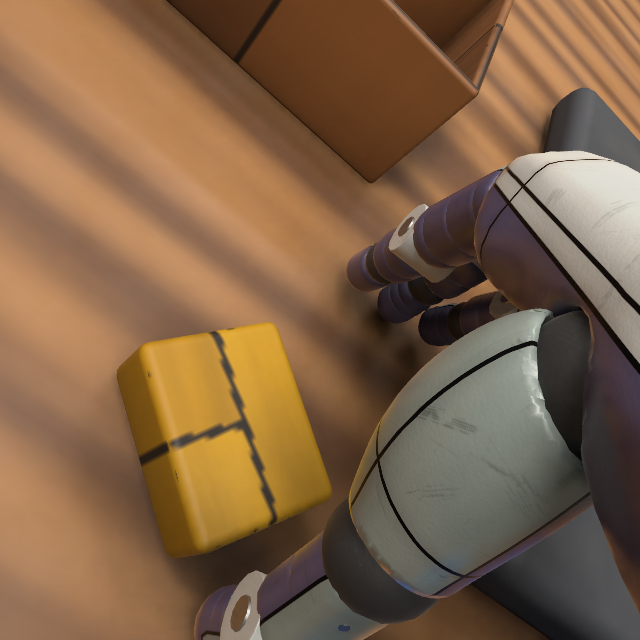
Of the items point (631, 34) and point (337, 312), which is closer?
point (337, 312)

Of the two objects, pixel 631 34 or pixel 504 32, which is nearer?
pixel 504 32

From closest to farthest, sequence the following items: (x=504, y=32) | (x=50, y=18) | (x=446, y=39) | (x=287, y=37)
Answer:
1. (x=50, y=18)
2. (x=287, y=37)
3. (x=446, y=39)
4. (x=504, y=32)

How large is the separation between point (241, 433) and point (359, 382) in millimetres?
65

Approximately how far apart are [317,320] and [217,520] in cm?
8.3

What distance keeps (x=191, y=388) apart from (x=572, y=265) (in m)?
0.091

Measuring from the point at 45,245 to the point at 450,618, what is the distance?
0.162 metres

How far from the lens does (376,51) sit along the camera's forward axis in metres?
0.202

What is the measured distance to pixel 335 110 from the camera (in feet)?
0.735

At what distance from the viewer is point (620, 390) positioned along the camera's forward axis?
66 mm

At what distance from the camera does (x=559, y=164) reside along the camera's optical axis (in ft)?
0.358

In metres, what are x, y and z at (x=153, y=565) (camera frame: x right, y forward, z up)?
(-0.040, 0.146, -0.059)

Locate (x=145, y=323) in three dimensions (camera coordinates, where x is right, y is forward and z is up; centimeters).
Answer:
(-4.8, 16.8, -0.1)

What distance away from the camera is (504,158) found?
315mm

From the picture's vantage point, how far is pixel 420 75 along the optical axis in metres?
0.203

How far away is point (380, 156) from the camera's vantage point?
9.13 inches

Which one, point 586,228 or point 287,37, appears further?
point 287,37

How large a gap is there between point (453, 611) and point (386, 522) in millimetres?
121

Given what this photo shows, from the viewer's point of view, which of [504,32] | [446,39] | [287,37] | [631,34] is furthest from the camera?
[631,34]

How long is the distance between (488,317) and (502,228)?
0.078 meters

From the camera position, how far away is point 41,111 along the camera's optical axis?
173 mm

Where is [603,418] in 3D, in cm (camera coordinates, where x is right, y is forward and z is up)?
(3.1, 6.8, -1.1)

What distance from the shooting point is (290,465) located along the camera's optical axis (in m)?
0.152
